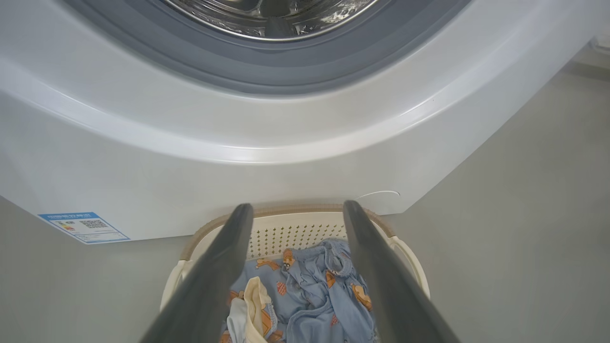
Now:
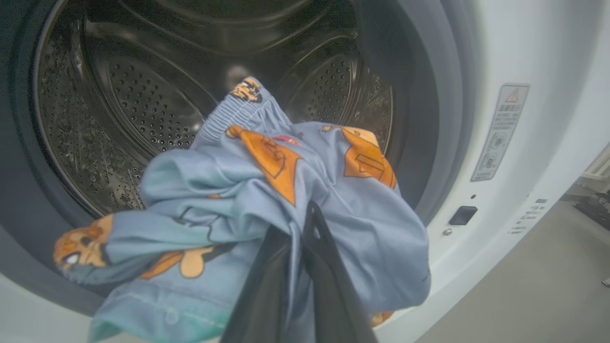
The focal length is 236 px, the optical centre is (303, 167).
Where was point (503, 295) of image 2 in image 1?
[542, 161]
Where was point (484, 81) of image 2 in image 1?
out of view
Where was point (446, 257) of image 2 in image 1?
[529, 25]
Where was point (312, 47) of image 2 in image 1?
out of view
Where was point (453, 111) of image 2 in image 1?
out of view
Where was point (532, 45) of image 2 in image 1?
out of view
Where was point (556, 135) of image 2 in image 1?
out of view
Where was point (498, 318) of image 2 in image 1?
[534, 180]
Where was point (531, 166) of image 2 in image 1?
out of view
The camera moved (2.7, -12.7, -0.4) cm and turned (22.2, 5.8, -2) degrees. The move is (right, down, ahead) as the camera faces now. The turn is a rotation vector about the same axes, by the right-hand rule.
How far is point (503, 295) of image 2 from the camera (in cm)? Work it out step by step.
Same point in image 1: (542, 161)
Lens distortion: too large to triangulate
Estimated depth ≈ 70.4 cm
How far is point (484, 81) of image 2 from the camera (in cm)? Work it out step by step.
Same point in image 1: out of view, so can't triangulate
Estimated depth ≈ 13.2 cm
